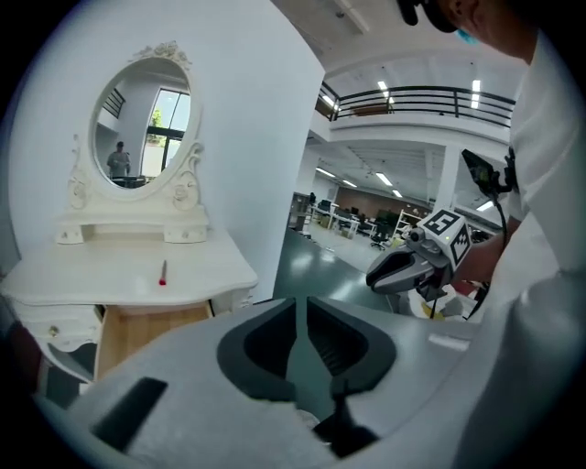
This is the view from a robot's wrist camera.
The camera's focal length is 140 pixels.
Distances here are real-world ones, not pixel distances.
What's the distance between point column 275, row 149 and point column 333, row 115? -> Roughly 342.4 cm.
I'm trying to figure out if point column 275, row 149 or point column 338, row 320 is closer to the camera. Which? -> Looks like point column 338, row 320.
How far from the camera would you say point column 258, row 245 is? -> It's 90.9 cm away.
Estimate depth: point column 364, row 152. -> I'd estimate 297.2 cm.
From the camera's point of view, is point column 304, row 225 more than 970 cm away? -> No
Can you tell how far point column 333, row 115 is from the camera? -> Depth: 279.2 cm.
